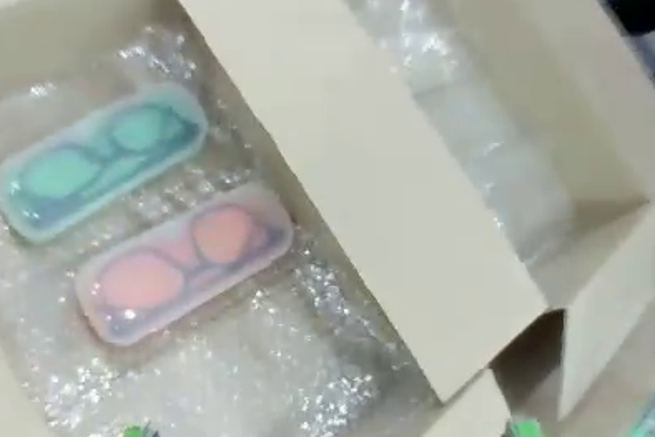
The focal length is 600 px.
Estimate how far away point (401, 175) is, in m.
0.41
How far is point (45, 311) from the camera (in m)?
0.38
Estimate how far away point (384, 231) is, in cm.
40.0
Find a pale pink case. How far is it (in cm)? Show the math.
Location: (185, 265)
Edge pixels: (86, 315), (284, 209)
Size in the image = sqrt((284 - 86)^2 + (315 - 209)^2) = 225 px
Physical size: about 16.5 cm
Distance from the camera = focal length * physical size / size in the image = 600 * 16.5 / 225 = 44.0 cm
